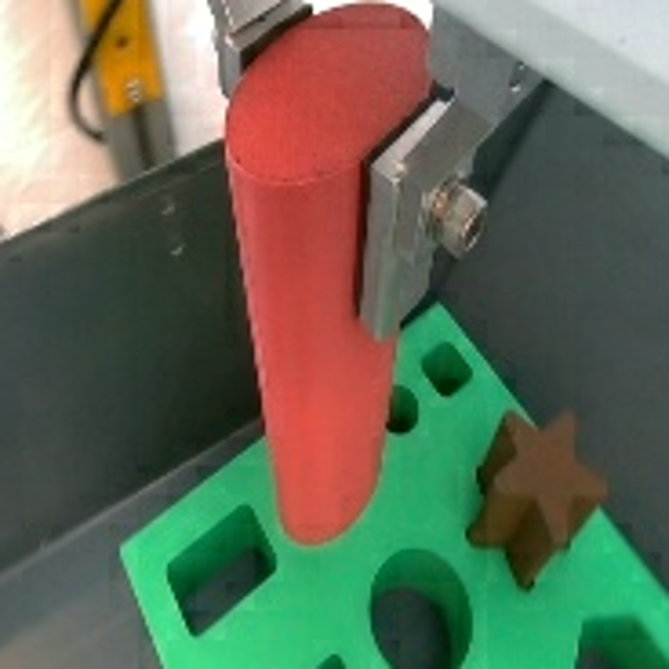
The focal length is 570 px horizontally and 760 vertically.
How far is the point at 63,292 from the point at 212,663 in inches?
6.30

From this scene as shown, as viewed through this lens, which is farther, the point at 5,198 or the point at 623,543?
the point at 5,198

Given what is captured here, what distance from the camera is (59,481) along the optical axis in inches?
12.92

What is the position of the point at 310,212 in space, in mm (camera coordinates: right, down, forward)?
(-5, -19, 120)

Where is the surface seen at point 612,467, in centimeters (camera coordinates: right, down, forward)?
(17.0, 6.1, 35.5)

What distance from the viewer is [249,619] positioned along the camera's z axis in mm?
282

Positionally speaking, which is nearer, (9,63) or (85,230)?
(85,230)

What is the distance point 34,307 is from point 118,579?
0.14 meters

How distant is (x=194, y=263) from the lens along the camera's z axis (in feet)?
1.05

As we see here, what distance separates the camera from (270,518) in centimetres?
30.8

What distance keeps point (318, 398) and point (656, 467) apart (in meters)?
0.26

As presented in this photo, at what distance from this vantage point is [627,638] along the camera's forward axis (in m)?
0.31

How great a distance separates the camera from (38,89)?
32.1 cm

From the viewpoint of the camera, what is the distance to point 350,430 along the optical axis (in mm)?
185

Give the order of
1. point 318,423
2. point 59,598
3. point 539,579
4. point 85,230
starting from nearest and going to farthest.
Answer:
point 318,423 < point 85,230 < point 539,579 < point 59,598

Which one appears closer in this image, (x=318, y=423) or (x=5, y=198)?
(x=318, y=423)

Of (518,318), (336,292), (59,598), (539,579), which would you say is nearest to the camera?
(336,292)

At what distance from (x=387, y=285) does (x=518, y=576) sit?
21.2 cm

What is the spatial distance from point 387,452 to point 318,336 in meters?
0.19

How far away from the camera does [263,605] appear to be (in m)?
0.29

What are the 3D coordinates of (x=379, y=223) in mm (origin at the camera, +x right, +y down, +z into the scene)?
(10, -18, 122)

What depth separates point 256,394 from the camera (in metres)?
0.38

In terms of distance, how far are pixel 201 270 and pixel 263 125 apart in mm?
211
